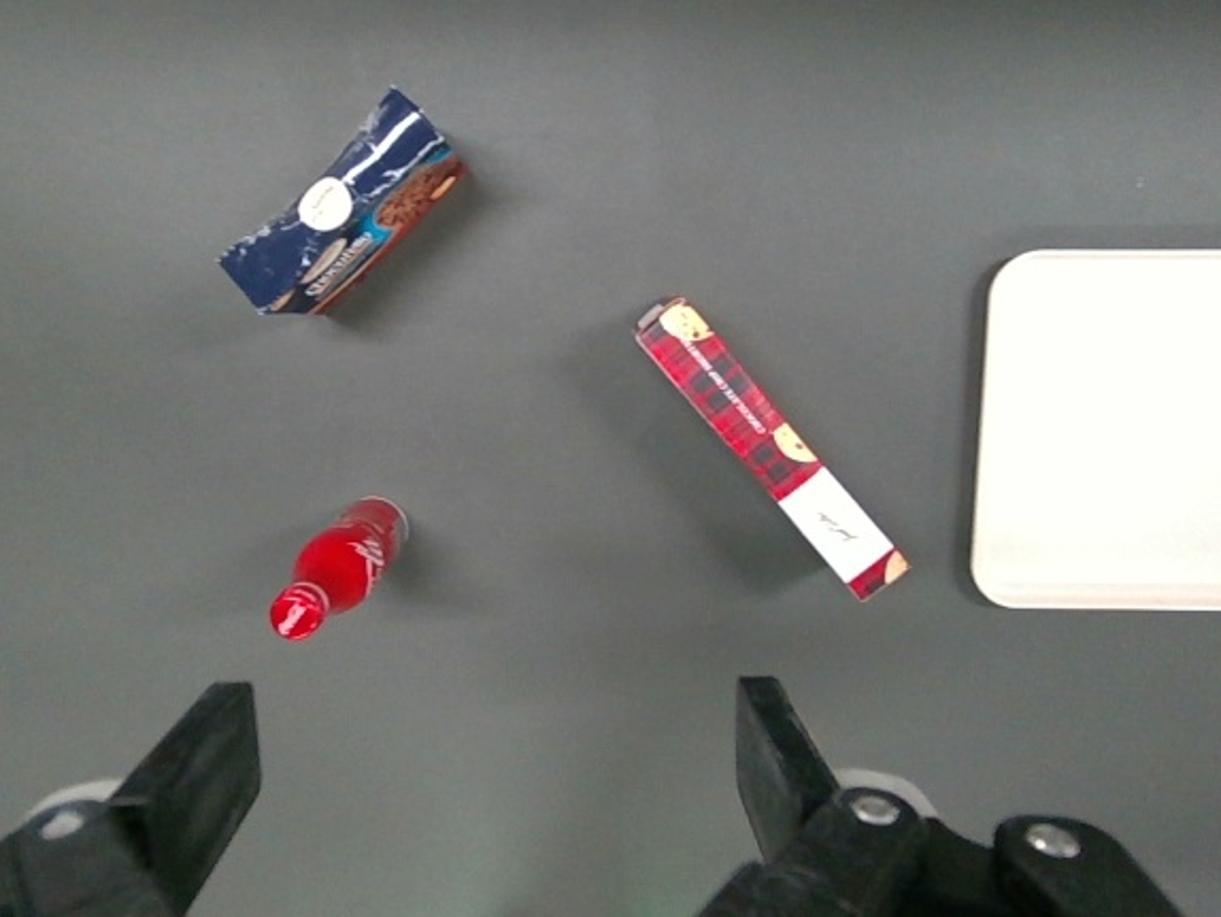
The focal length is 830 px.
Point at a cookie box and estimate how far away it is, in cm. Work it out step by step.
Location: (296, 267)
Edges: (254, 304), (433, 128)
Size in the image = sqrt((433 - 254)**2 + (304 - 128)**2) = 251 px
Physical size ~ 15.5 cm
Distance = focal length * physical size / size in the image = 830 * 15.5 / 251 = 51.3 cm
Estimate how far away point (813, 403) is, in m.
0.610
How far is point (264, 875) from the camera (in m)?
0.680
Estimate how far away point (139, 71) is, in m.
0.599
